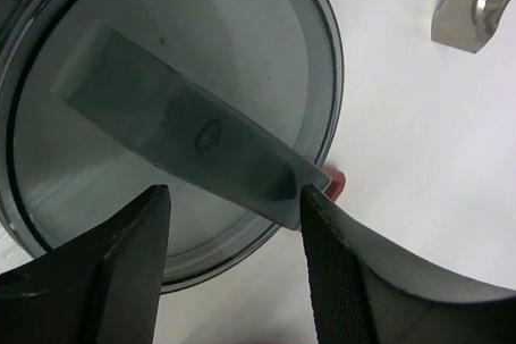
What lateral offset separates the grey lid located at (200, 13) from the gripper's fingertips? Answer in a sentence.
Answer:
To be in line with the grey lid located at (200, 13), the fingertips should slide 0.4 inches left.
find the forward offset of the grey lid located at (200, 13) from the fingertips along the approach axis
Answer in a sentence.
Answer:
The approach-axis offset between the TCP and the grey lid located at (200, 13) is 2.1 inches.
